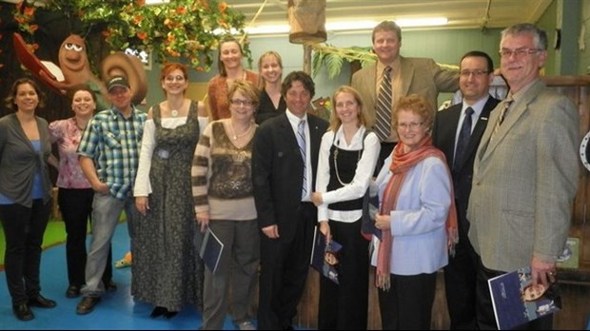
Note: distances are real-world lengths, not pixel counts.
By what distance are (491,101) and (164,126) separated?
1861 millimetres

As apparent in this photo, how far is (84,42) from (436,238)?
3683 millimetres

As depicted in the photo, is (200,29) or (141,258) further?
(200,29)

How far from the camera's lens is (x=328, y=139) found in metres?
2.55

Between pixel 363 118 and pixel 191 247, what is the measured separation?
143 centimetres

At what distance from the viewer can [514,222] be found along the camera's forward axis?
193 cm

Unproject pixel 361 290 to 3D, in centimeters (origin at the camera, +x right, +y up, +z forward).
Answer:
(34, -63, 252)

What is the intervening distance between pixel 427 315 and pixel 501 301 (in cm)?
38

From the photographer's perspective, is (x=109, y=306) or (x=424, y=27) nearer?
(x=109, y=306)

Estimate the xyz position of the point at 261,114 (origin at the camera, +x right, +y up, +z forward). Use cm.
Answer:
(-20, 31, 298)

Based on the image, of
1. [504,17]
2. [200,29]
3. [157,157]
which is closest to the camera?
[157,157]

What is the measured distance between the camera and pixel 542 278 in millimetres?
1849

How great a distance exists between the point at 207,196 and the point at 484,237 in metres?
1.46

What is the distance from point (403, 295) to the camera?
7.17ft

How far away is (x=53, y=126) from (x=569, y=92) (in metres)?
3.35

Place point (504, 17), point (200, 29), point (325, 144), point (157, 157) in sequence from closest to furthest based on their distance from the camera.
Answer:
1. point (325, 144)
2. point (157, 157)
3. point (200, 29)
4. point (504, 17)

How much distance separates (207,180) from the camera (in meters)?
2.79

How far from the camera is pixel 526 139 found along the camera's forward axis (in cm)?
189

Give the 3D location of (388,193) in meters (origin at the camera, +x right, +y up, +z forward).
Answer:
(0.42, -0.13, 2.25)

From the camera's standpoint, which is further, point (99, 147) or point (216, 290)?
point (99, 147)

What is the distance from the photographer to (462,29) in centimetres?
998

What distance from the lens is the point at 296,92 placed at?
264 cm

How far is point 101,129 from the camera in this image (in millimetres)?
3260
